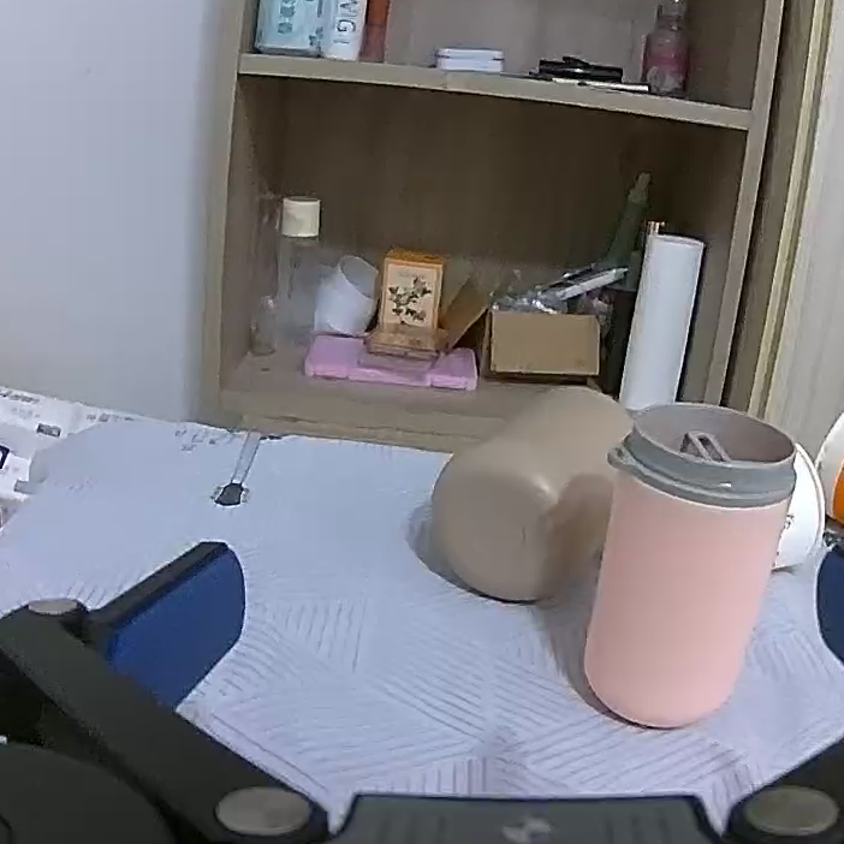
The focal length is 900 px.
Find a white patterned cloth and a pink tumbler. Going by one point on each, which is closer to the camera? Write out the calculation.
White patterned cloth: at (366, 677), depth ≈ 31.9 cm
Pink tumbler: at (706, 481), depth ≈ 27.7 cm
Depths: 27.7 < 31.9
Closer: pink tumbler
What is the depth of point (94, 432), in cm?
48.4
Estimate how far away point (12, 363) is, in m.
1.12
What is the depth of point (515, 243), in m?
1.06
